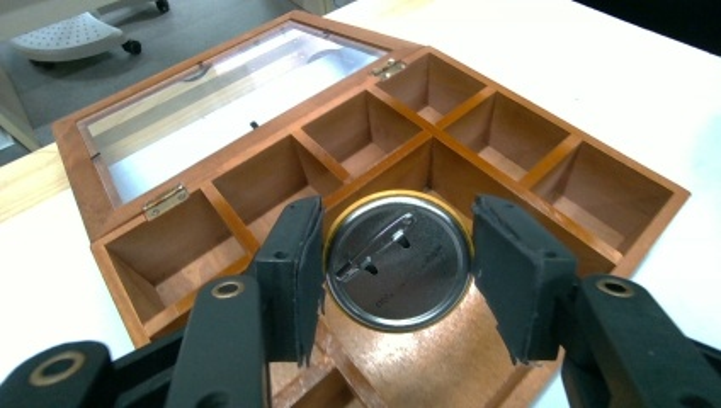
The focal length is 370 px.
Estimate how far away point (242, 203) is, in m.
0.240
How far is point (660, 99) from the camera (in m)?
0.311
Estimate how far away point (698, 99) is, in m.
0.308
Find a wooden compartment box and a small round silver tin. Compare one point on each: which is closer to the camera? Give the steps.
Wooden compartment box: at (393, 124), depth ≈ 25.3 cm
Small round silver tin: at (398, 250), depth ≈ 9.7 cm
Comparison: 9.7 < 25.3
Closer: small round silver tin
